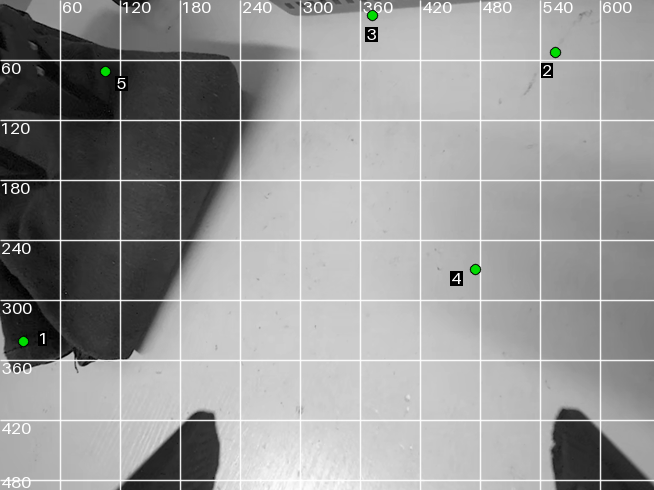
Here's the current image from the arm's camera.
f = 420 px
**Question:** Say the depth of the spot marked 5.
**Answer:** Somewhere near 30.8 centimeters.

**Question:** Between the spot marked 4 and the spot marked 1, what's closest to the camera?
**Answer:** I'd say the spot marked 4.

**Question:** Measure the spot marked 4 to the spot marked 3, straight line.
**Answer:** That's roughly 18.4 centimeters.

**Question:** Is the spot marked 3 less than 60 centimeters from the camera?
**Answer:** yep

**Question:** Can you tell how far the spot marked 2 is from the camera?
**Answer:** It's roughly 21.5 centimeters from the lens.

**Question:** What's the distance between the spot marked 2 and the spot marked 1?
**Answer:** Straight line: 38.6 centimeters.

